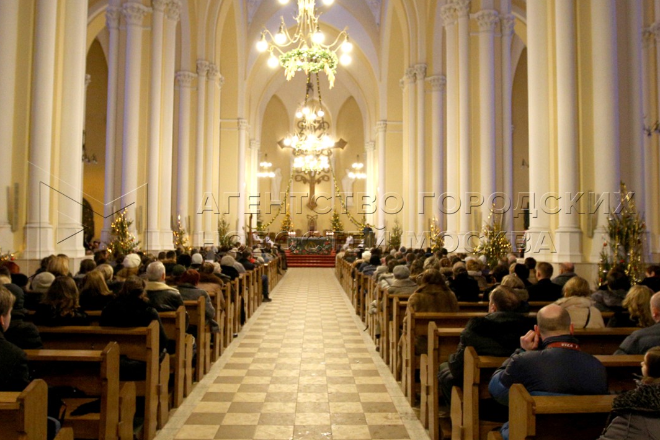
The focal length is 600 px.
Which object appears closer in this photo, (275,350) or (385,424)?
(385,424)

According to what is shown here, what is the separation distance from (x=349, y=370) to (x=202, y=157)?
13400 mm

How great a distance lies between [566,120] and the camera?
8.30 m

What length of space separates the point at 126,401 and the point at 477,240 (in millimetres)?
10055

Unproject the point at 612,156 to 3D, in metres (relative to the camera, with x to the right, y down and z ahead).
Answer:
(3.78, -0.86, 8.01)

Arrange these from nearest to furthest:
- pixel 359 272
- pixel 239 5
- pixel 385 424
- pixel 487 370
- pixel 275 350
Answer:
pixel 487 370 < pixel 385 424 < pixel 275 350 < pixel 359 272 < pixel 239 5

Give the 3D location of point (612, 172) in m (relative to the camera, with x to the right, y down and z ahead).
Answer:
(3.78, -0.63, 8.00)

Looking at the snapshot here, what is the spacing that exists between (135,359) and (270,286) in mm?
11551

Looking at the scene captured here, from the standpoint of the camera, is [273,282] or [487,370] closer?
[487,370]

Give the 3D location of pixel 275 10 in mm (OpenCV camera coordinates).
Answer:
(-2322, -8921, 25558)

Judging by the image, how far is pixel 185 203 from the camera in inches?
660

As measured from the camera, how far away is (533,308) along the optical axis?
5670mm

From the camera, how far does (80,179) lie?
9.03 meters

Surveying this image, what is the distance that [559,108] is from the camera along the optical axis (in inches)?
330

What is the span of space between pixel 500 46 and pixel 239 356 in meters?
9.71

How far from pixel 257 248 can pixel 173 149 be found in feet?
13.6

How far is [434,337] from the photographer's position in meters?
4.37

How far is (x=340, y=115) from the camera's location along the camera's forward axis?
3713 cm

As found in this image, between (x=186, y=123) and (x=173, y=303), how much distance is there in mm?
13396

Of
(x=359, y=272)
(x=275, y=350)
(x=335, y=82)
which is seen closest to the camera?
(x=275, y=350)

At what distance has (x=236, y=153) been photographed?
84.5ft

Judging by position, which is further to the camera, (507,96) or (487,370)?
(507,96)

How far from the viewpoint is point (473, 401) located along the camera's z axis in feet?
11.0
